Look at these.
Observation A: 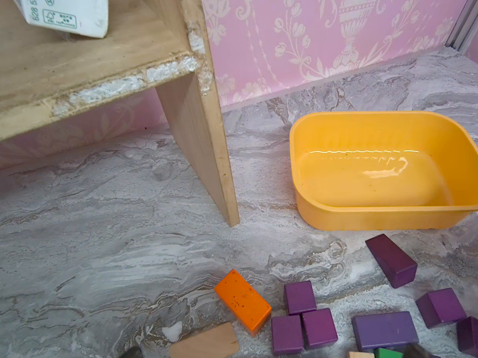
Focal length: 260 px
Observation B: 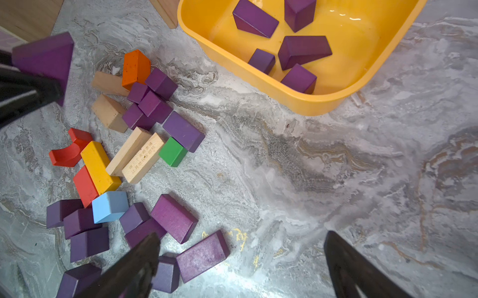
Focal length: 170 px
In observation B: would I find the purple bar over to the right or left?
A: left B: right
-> A
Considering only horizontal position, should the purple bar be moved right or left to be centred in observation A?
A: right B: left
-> B
